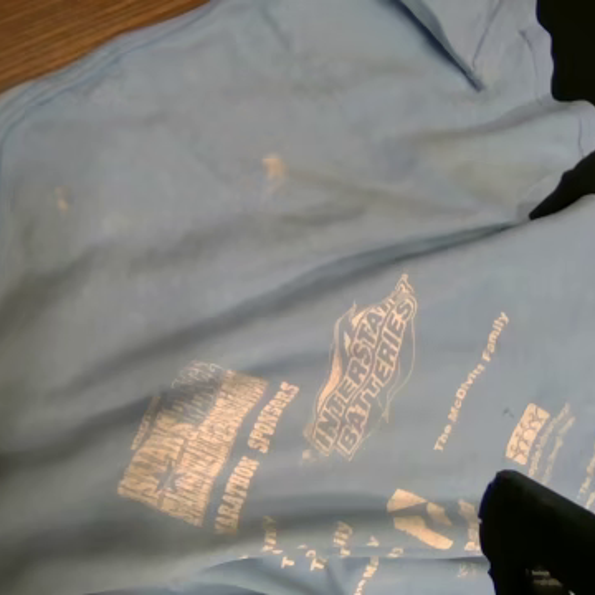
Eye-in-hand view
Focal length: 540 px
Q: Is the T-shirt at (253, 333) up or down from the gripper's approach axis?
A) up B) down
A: B
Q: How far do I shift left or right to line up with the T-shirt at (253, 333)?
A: Right: 9 mm
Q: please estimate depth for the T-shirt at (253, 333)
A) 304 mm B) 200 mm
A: A
